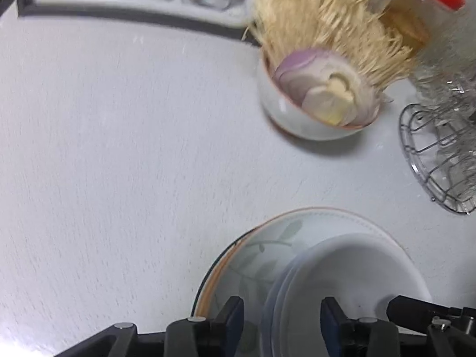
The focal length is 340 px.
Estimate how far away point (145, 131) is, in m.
0.254
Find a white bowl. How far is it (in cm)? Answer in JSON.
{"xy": [279, 107], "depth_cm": 25.9}
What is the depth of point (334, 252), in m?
0.185
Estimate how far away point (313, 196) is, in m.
0.305
